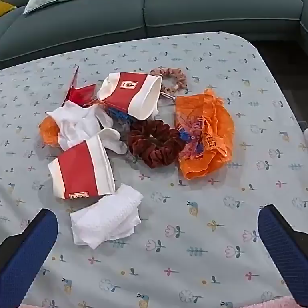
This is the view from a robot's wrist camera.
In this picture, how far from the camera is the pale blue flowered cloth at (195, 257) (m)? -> 0.268 m
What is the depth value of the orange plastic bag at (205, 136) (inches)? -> 13.9 in
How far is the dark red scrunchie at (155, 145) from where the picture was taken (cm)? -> 35.7 cm
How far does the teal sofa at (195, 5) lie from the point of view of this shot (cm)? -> 86.7 cm
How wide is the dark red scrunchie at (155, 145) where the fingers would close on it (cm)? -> 6.4 cm
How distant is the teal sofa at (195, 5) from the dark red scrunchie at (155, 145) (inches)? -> 29.7 in
